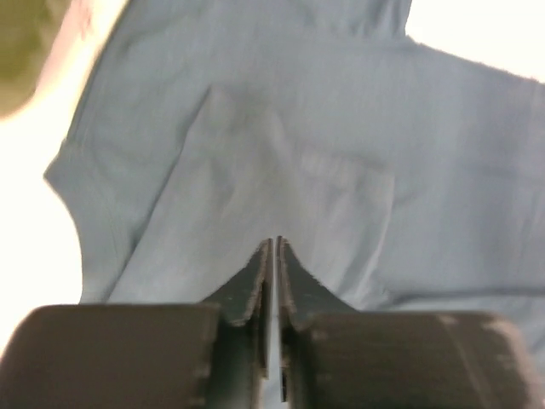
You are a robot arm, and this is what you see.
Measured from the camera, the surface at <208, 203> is 10.3 inches away.
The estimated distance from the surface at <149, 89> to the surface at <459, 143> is 11.7 inches.
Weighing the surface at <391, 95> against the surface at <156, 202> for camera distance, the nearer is the surface at <156, 202>.
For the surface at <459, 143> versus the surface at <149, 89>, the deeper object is the surface at <459, 143>.
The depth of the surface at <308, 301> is 3.2 inches.
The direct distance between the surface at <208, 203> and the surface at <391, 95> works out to 7.8 inches.
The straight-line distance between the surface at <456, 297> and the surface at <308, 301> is 12.6 inches.
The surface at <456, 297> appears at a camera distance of 13.4 inches.
